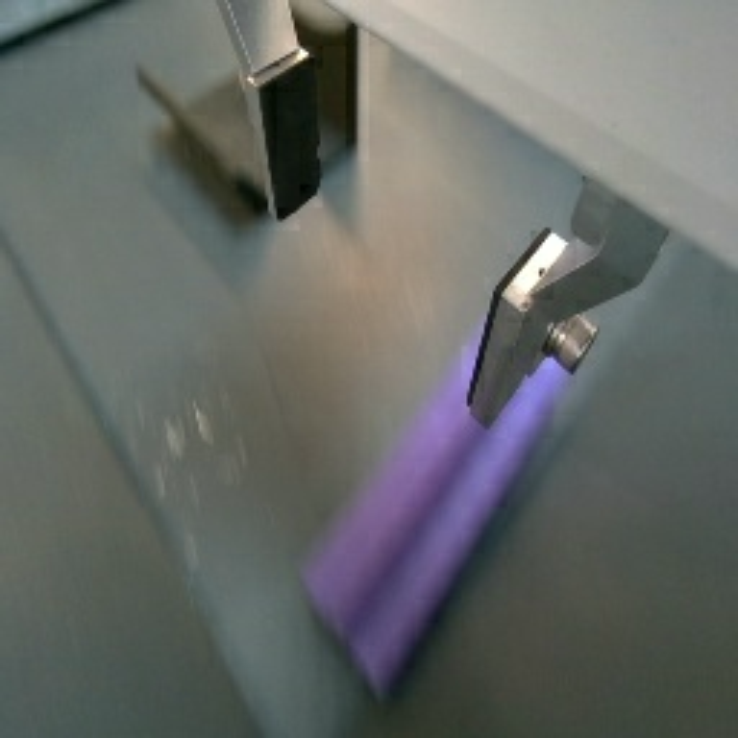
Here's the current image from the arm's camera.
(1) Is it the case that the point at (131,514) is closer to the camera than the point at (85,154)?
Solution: Yes
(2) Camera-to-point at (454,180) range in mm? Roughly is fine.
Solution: 325
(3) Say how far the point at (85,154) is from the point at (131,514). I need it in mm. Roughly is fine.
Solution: 241
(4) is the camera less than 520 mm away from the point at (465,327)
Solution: Yes
